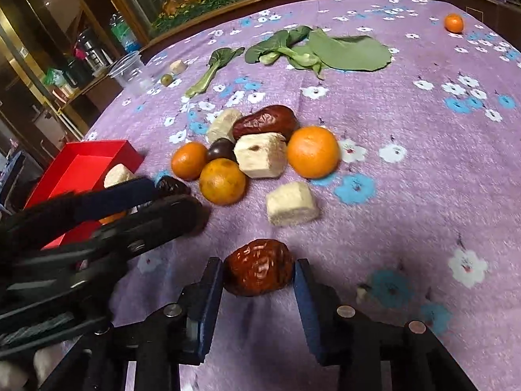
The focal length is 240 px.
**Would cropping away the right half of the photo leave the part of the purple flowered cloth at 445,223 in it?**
no

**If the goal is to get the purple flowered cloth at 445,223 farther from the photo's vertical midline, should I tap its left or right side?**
left

